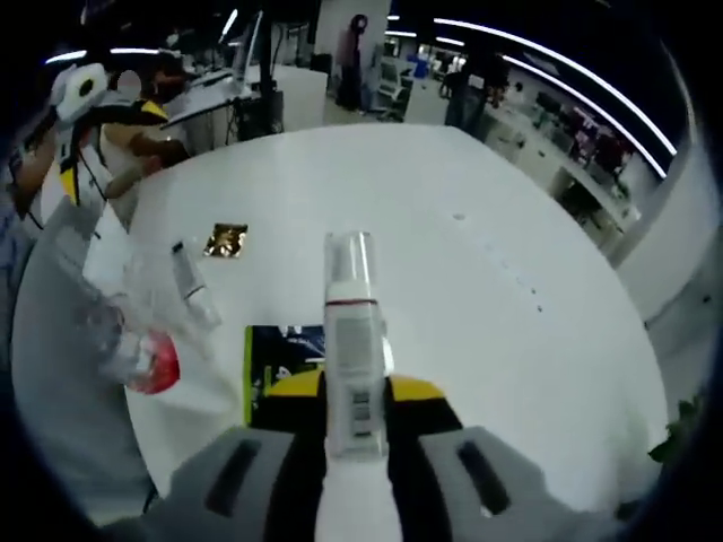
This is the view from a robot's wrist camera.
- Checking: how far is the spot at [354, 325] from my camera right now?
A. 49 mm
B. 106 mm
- B
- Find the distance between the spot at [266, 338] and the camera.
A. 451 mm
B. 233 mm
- B
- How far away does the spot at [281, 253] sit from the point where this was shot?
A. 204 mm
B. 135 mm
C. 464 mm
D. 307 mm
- D
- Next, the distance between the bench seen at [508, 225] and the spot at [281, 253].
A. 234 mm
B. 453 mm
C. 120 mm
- B
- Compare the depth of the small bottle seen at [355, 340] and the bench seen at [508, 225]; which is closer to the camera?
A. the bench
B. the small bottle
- B
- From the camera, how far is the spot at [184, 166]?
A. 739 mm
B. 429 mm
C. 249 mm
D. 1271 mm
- B
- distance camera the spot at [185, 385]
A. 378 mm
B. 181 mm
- B
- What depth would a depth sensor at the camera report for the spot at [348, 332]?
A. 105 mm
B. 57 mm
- A
